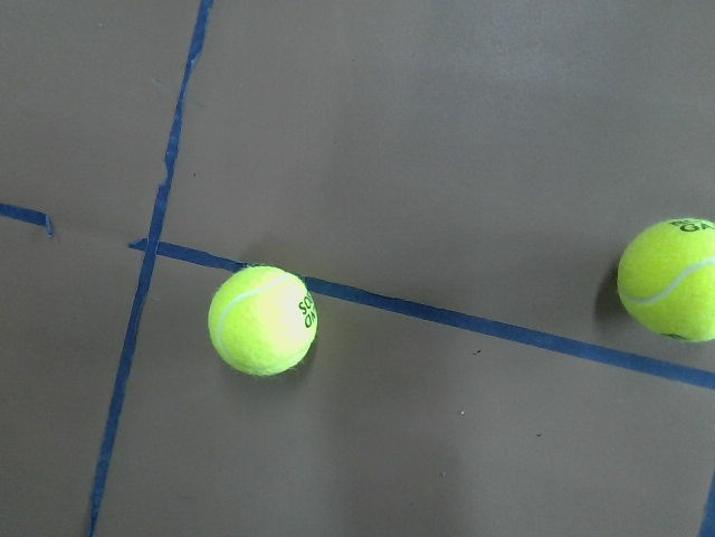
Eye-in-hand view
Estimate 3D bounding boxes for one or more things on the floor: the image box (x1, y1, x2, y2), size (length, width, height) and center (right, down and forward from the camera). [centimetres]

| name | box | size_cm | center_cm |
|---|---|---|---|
| yellow tennis ball | [208, 266, 317, 376] | [6.4, 5.9, 6.5] | [-5.4, 3.1, 33.1] |

